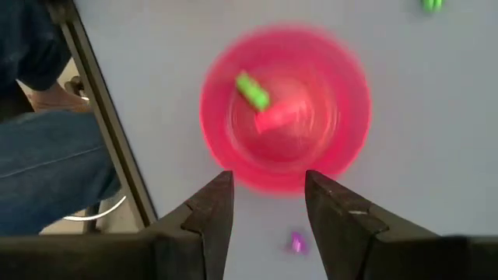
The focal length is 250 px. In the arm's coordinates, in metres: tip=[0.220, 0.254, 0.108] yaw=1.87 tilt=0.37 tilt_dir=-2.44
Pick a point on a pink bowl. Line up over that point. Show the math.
Pink bowl: pixel (284, 109)
Going straight down, the gripper lands at: (279, 158)
Error right in the picture ≈ 0.004 m
Error up in the picture ≈ 0.043 m
Picture right, in the arm's axes = (cos(yaw), sin(yaw)) = (cos(1.87), sin(1.87)) = (-0.295, 0.956)
Picture up, in the arm's axes = (-sin(yaw), cos(yaw)) = (-0.956, -0.295)
Move = error right * picture right + error up * picture up = 0.004 * (-0.295, 0.956) + 0.043 * (-0.956, -0.295) = (-0.042, -0.009) m
Target = tip + move = (0.220, 0.254) + (-0.042, -0.009) = (0.178, 0.245) m
Distance to move = sqrt((-0.042)^2 + (-0.009)^2) = 0.043 m
Lined up to begin with (within 0.02 m)? 0.043 >= 0.02, so no
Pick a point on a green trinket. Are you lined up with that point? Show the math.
Green trinket: pixel (252, 90)
Going straight down, the gripper lands at: (279, 158)
Error right in the picture ≈ -0.022 m
Error up in the picture ≈ 0.056 m
Picture right, in the arm's axes = (cos(yaw), sin(yaw)) = (cos(1.87), sin(1.87)) = (-0.295, 0.956)
Picture up, in the arm's axes = (-sin(yaw), cos(yaw)) = (-0.956, -0.295)
Move = error right * picture right + error up * picture up = -0.022 * (-0.295, 0.956) + 0.056 * (-0.956, -0.295) = (-0.047, -0.038) m
Target = tip + move = (0.220, 0.254) + (-0.047, -0.038) = (0.173, 0.216) m
Distance to move = sqrt((-0.047)^2 + (-0.038)^2) = 0.060 m
Lined up (within 0.02 m)? 0.060 >= 0.02, so no
